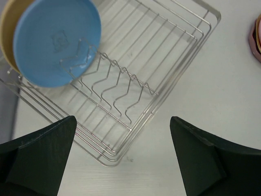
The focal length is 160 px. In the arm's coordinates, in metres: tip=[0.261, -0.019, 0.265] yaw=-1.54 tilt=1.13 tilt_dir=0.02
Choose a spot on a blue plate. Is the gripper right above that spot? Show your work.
Blue plate: pixel (57, 41)
Where the gripper would land: (123, 132)
Offset right in the picture ~ -0.136 m
Offset up in the picture ~ 0.175 m
Picture right, in the arm's axes = (cos(yaw), sin(yaw)) = (cos(-1.54), sin(-1.54)) = (0.031, -1.000)
Picture up, in the arm's axes = (-sin(yaw), cos(yaw)) = (1.000, 0.031)
Move = offset right * picture right + offset up * picture up = -0.136 * (0.031, -1.000) + 0.175 * (1.000, 0.031) = (0.171, 0.141) m
Goal = tip + move = (0.261, -0.019) + (0.171, 0.141) = (0.432, 0.122) m
Distance to move = sqrt(0.171**2 + 0.141**2) = 0.222 m
Lined up (within 0.02 m)? 0.222 >= 0.02, so no
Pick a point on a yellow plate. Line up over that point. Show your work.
Yellow plate: pixel (7, 37)
Where the gripper would land: (123, 132)
Offset right in the picture ~ -0.181 m
Offset up in the picture ~ 0.135 m
Picture right, in the arm's axes = (cos(yaw), sin(yaw)) = (cos(-1.54), sin(-1.54)) = (0.031, -1.000)
Picture up, in the arm's axes = (-sin(yaw), cos(yaw)) = (1.000, 0.031)
Move = offset right * picture right + offset up * picture up = -0.181 * (0.031, -1.000) + 0.135 * (1.000, 0.031) = (0.129, 0.185) m
Goal = tip + move = (0.261, -0.019) + (0.129, 0.185) = (0.390, 0.166) m
Distance to move = sqrt(0.129**2 + 0.185**2) = 0.226 m
Lined up already (within 0.02 m)? 0.226 >= 0.02, so no
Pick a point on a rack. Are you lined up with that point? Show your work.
Rack: pixel (163, 57)
Where the gripper would land: (123, 132)
Offset right in the picture ~ 0.105 m
Offset up in the picture ~ 0.201 m
Picture right, in the arm's axes = (cos(yaw), sin(yaw)) = (cos(-1.54), sin(-1.54)) = (0.031, -1.000)
Picture up, in the arm's axes = (-sin(yaw), cos(yaw)) = (1.000, 0.031)
Move = offset right * picture right + offset up * picture up = 0.105 * (0.031, -1.000) + 0.201 * (1.000, 0.031) = (0.204, -0.099) m
Goal = tip + move = (0.261, -0.019) + (0.204, -0.099) = (0.465, -0.118) m
Distance to move = sqrt(0.204**2 + (-0.099)**2) = 0.227 m
Lined up (within 0.02 m)? 0.227 >= 0.02, so no
